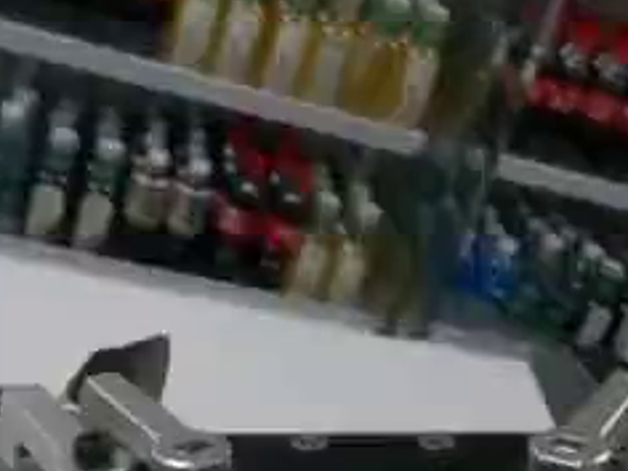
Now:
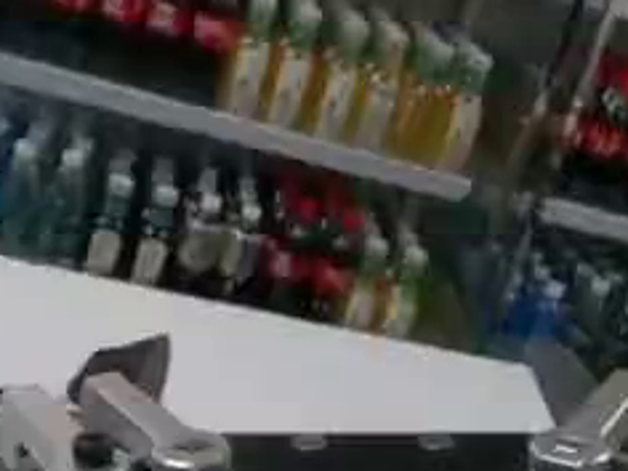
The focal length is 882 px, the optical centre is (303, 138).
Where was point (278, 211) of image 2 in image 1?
[227, 166]
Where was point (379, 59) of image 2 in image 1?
[332, 11]
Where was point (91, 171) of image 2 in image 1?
[33, 124]
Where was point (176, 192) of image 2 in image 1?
[122, 147]
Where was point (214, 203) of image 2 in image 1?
[161, 158]
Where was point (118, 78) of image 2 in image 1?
[58, 28]
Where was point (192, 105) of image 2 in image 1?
[139, 57]
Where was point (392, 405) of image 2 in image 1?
[317, 400]
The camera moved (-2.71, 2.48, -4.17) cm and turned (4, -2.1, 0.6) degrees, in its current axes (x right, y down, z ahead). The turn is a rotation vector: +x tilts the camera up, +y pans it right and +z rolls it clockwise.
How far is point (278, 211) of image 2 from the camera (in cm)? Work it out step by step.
Same point in image 1: (227, 166)
Lens distortion: small
With the camera's turn undone = (227, 166) rotated by (-4, 2.1, -0.6) degrees = (260, 228)
Disparity in x = 260 - 278 = -18 px
Pixels from centre = 260 - 303 = -43 px
Depth = (focal length * move right - pixels from centre * move ahead) / disparity = (882 * (-2.71) - (-43) * (-4.17)) / (-18) = (-2390.22 - 179.31) / (-18) = -2569.53 / (-18) = 142.8 cm
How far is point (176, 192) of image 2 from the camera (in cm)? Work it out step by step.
Same point in image 1: (122, 147)
Lens distortion: small
With the camera's turn undone = (122, 147) rotated by (-4, 2.1, -0.6) degrees = (155, 210)
Disparity in x = 155 - 176 = -21 px
Pixels from centre = 155 - 303 = -148 px
Depth = (focal length * move right - pixels from centre * move ahead) / disparity = (882 * (-2.71) - (-148) * (-4.17)) / (-21) = (-2390.22 - 617.16) / (-21) = -3007.38 / (-21) = 143.2 cm
